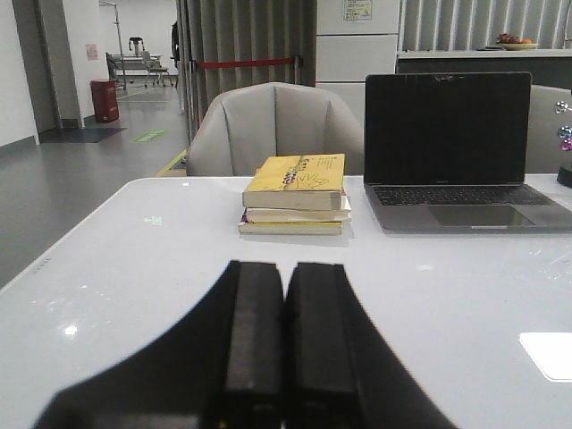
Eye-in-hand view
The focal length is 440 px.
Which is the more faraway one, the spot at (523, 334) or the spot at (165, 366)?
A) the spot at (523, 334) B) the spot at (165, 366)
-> A) the spot at (523, 334)
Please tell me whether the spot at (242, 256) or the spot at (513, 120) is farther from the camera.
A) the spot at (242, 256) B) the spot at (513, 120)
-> B) the spot at (513, 120)
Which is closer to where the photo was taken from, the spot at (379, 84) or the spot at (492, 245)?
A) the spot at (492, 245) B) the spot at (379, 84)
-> A) the spot at (492, 245)
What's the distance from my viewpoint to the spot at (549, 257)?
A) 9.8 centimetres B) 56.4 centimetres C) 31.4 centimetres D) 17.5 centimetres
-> B) 56.4 centimetres
